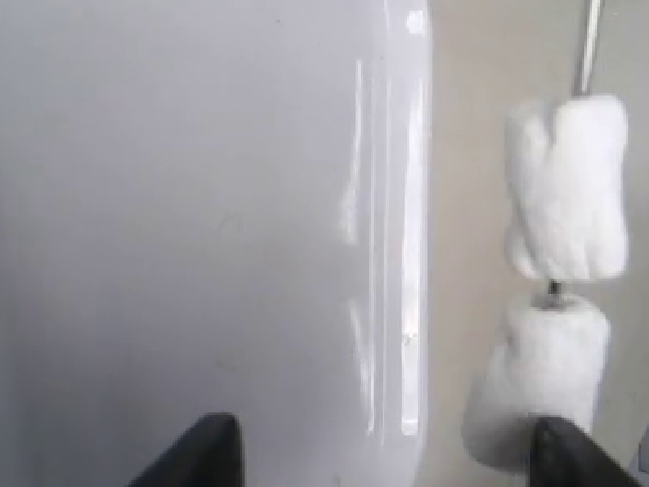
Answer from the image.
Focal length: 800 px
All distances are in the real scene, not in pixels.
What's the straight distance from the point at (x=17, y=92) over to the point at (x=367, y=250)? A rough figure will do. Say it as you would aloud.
Fourteen centimetres
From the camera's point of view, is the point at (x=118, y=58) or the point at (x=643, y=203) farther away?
The point at (x=643, y=203)
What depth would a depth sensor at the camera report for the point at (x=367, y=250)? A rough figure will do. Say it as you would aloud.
Twenty-seven centimetres
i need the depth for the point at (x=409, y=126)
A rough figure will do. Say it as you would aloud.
Twenty-eight centimetres
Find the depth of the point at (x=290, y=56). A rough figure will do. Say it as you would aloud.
Twenty-three centimetres
